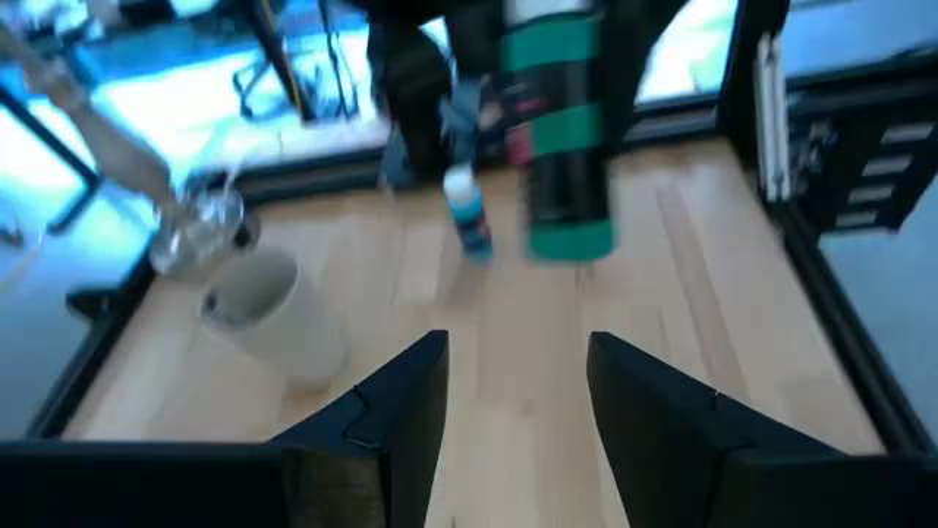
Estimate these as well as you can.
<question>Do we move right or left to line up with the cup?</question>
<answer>left</answer>
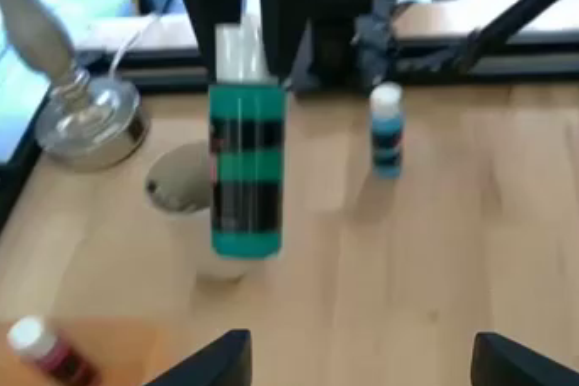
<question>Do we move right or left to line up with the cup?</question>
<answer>left</answer>
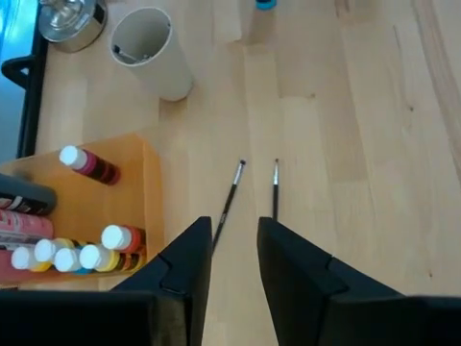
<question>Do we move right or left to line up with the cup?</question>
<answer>left</answer>
